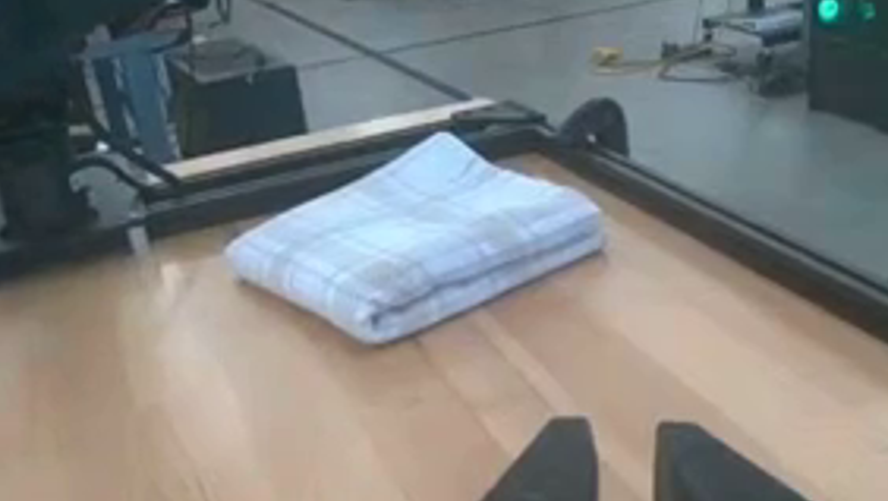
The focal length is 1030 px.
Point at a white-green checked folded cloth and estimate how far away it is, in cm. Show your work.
Location: (420, 231)
Opposite edges: (281, 298), (546, 180)
Size in the image = sqrt((546 - 281)^2 + (298 - 180)^2) = 290 px
Real size: about 16.4 cm
Distance = focal length * real size / size in the image = 1030 * 16.4 / 290 = 58.2 cm
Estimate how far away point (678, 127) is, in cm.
362.4
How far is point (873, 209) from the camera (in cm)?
283.4
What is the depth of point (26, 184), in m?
0.650
